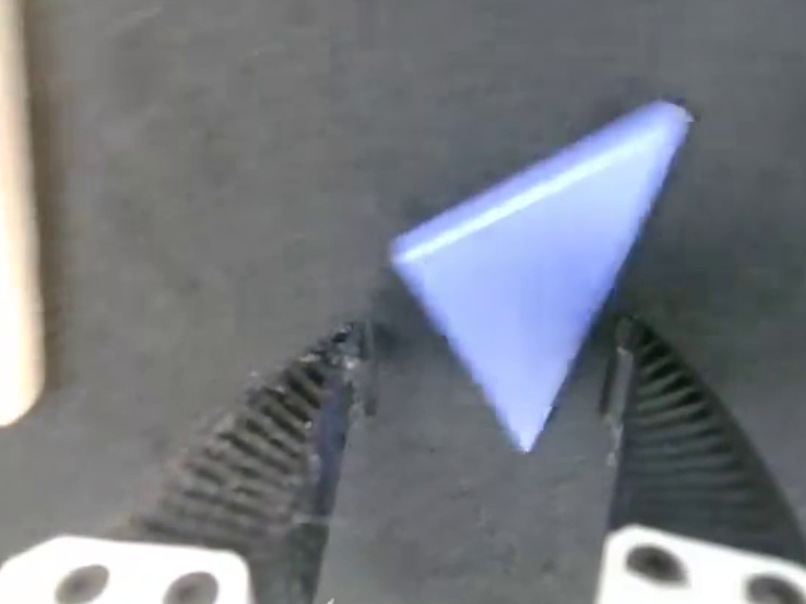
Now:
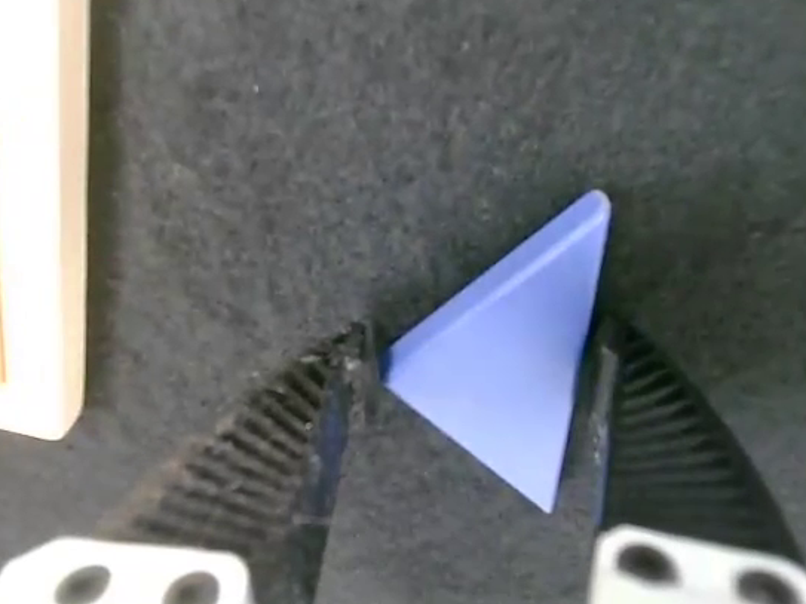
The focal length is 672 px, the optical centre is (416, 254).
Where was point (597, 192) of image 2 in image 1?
moved
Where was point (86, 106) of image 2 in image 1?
[15, 71]
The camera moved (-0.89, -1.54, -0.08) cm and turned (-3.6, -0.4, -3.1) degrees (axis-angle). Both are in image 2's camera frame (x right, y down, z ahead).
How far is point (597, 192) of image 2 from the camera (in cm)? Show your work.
Same point in image 1: it moved, so can't triangulate
Depth by eye ~ 10.6 cm
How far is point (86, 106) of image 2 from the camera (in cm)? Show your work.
Same point in image 1: (15, 71)
Lens distortion: small
With the camera's turn undone = (15, 71) rotated by (3.6, 0.4, 3.1) degrees = (25, 4)
Shift in y = 4 - 106 = -102 px
Pixels from centre = 4 - 254 = -250 px
Depth = (focal length * move down - pixels from centre * move ahead) / shift = (672 * (-1.54) - (-250) * (-0.08)) / (-102) = (-1034.88 - 20) / (-102) = -1054.88 / (-102) = 10.3 cm
